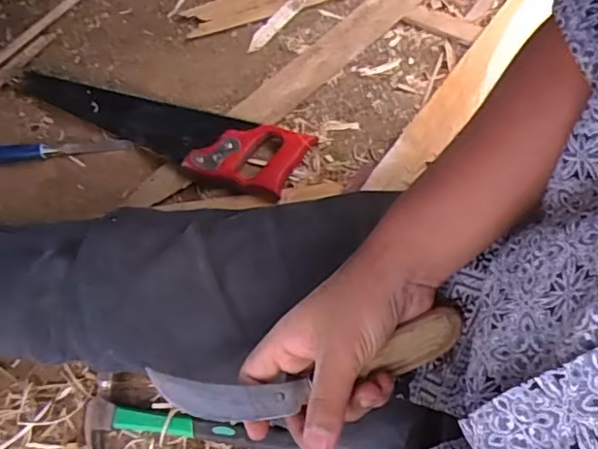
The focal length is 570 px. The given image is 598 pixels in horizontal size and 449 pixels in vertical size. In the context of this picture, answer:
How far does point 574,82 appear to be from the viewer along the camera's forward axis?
332 millimetres

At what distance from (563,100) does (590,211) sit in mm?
99

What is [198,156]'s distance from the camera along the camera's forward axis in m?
0.714

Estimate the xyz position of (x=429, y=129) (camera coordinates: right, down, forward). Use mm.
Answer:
(149, -108, 652)

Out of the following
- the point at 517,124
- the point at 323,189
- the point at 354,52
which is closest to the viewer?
the point at 517,124

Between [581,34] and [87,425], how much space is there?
583mm

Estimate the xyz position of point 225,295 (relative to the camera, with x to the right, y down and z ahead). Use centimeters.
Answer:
(-5.9, 5.7, 45.8)

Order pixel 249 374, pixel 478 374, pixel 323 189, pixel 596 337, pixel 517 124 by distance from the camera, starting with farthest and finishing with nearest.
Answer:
pixel 323 189
pixel 249 374
pixel 517 124
pixel 478 374
pixel 596 337

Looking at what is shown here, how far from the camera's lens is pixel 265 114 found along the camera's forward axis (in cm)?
74.3

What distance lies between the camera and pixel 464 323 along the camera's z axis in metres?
0.365

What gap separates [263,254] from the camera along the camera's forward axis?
1.520 ft

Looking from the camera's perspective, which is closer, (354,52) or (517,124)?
(517,124)

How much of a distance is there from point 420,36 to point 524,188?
452 millimetres

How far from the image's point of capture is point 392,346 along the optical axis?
364mm

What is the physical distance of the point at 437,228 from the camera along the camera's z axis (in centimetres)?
35.5

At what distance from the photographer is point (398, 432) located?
0.398 meters

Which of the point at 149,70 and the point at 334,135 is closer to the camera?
the point at 334,135

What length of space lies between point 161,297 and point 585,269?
330mm

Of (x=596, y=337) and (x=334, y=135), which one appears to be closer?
(x=596, y=337)

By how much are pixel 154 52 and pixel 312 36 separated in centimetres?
23.9

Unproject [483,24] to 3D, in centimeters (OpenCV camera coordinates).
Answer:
(23.1, -24.9, 71.2)

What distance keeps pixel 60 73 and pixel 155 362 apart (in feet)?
1.855

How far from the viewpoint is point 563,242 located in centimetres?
26.8
